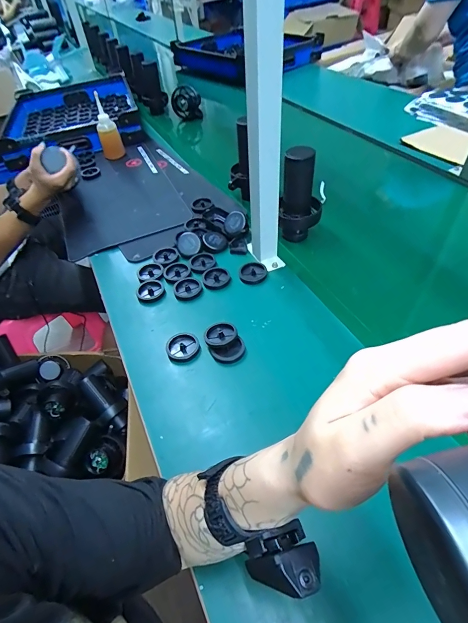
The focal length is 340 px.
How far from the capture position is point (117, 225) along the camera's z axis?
2.928 ft

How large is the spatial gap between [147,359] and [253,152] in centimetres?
37.2

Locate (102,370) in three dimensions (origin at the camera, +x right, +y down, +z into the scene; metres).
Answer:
(-0.386, 0.176, 0.982)

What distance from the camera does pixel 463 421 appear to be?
0.399 feet

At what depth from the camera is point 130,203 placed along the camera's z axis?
91.6 centimetres

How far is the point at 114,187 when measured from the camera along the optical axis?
961mm

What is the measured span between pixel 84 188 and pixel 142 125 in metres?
0.33

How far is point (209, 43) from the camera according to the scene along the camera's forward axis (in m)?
2.03

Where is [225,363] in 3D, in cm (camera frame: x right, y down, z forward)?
(-1.5, 8.3, 53.0)

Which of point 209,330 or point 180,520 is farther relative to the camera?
point 209,330

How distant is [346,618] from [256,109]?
62.0 cm

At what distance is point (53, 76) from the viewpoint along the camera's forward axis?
1906 mm

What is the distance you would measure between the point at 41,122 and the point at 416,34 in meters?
1.43

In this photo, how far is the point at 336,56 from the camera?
70.20 inches

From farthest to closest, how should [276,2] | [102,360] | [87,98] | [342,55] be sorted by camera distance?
[342,55], [87,98], [102,360], [276,2]

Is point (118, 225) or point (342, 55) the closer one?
point (118, 225)

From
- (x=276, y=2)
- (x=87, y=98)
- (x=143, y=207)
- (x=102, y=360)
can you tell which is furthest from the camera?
(x=87, y=98)

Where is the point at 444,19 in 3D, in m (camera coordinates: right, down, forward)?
(0.658, -0.914, 1.179)

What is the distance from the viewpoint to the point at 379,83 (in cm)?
156.7

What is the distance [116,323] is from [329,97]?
5.371 ft

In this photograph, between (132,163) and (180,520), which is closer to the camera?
(180,520)

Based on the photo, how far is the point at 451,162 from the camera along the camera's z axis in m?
0.90

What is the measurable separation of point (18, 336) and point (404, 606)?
114.9cm
